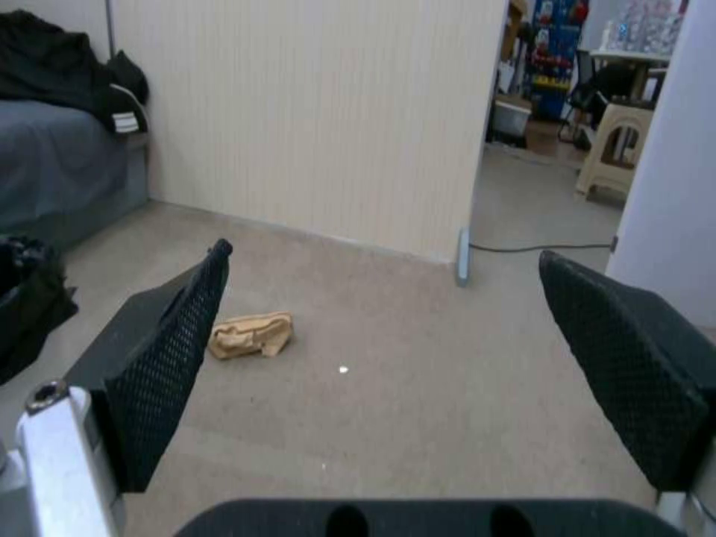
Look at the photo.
For this image, determine the depth of the tiny white scrap at (343,369).
a. 0.42 m
b. 0.81 m
Answer: b
What's the depth of the surface at (597,450) in this frame?
a. 0.71 m
b. 1.36 m
Answer: a
What's the depth of the surface at (597,168) in this frame?
a. 2.30 m
b. 1.43 m
Answer: a
The surface at (552,68) is further than the surface at (372,459) by how much?
a. 2.94 m
b. 5.73 m
c. 21.68 m
d. 11.14 m
Answer: b
Between the surface at (359,388) and the surface at (192,87), which is nearer the lens?
a. the surface at (359,388)
b. the surface at (192,87)
Answer: a
